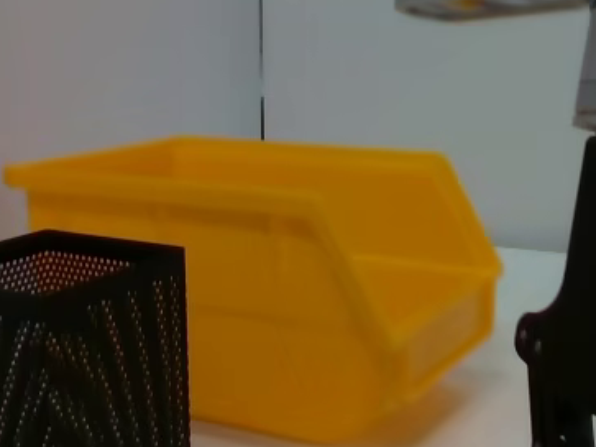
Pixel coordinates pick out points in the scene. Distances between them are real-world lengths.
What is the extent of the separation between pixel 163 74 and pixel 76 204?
0.304 m

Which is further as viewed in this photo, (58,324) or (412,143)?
(412,143)

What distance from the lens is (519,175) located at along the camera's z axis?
84.8 cm

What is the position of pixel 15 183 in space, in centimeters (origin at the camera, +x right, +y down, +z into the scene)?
(-13.9, -2.0, 51.0)

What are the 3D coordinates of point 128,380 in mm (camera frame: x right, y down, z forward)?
(-59, 55, 365)

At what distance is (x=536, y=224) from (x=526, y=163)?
0.054 meters

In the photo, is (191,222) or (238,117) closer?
(191,222)

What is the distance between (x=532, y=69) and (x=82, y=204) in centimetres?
46.3

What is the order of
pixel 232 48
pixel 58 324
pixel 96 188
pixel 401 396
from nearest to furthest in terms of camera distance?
1. pixel 58 324
2. pixel 401 396
3. pixel 96 188
4. pixel 232 48

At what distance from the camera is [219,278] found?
0.467 metres

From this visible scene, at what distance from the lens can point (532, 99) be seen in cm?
83.1

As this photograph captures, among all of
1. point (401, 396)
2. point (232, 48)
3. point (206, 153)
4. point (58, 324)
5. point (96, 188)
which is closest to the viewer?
point (58, 324)

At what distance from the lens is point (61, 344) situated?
33.6cm

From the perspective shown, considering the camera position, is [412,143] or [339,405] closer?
[339,405]

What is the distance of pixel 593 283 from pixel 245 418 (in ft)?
0.699

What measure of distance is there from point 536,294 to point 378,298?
0.193m

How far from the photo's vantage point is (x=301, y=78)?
907 millimetres

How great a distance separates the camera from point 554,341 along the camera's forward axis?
33.5 cm

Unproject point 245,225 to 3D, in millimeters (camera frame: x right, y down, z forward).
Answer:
(-23, 1, 449)

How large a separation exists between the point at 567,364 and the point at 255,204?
0.162 metres

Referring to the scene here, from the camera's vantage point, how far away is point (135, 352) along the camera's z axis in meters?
0.366

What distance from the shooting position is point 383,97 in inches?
34.71

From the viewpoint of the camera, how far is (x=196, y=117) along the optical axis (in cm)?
83.0
